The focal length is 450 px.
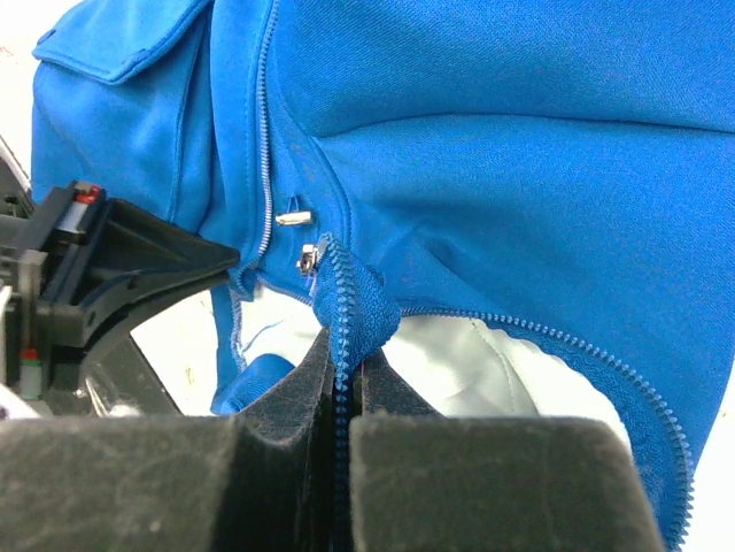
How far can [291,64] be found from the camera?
19.2 cm

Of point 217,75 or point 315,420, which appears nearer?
point 315,420

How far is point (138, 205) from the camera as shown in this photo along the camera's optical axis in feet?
0.95

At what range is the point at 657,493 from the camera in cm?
19.1

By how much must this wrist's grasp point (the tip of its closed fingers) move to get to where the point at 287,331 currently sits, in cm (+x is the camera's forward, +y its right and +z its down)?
(15.4, -5.0, 1.6)

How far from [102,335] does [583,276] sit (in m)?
0.23

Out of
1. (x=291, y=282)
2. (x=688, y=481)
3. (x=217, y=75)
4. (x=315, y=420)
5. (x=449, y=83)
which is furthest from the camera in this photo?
(x=291, y=282)

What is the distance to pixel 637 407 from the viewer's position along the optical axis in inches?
7.61

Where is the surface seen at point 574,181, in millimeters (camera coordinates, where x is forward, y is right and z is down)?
(173, 79, -38)

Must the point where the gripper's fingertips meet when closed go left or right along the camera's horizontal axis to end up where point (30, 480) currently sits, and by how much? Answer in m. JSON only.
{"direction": "left", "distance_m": 0.018}

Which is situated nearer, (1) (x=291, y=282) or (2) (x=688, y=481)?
(2) (x=688, y=481)

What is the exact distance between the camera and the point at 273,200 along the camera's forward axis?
0.26 meters

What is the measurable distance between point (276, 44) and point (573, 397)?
8.72 inches

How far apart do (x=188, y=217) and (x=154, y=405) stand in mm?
172

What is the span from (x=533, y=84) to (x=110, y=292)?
20.1 centimetres

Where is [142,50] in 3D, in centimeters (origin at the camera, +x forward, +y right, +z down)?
(24.1, -12.4, -12.4)

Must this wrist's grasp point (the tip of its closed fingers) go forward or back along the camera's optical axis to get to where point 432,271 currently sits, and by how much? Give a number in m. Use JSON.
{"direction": "forward", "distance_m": 0.079}

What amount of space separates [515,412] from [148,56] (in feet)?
0.90

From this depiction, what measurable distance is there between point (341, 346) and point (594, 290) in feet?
0.44

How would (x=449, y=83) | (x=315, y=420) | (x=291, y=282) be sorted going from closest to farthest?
(x=315, y=420) < (x=449, y=83) < (x=291, y=282)

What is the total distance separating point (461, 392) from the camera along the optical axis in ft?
0.84

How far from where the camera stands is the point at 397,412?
79 mm

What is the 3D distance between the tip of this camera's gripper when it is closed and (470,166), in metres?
0.09

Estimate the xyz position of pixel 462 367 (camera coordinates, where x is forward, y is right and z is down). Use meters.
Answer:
(0.257, 0.052, 0.050)

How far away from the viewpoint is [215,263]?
0.28 metres

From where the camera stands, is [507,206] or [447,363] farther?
[447,363]

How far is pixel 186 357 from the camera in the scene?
346 millimetres
